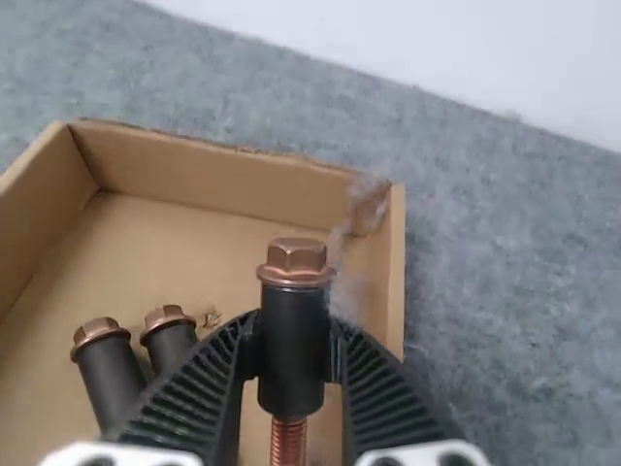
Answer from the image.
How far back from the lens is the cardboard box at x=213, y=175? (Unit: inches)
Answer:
~8.7 in
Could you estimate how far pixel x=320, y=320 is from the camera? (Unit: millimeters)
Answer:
~117 mm
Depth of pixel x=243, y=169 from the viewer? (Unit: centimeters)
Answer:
~21.5 cm
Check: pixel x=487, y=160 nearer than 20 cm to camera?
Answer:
no
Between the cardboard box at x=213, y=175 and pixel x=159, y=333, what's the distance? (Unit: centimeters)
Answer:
~8.4 cm
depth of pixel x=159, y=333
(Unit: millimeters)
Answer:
~174 mm
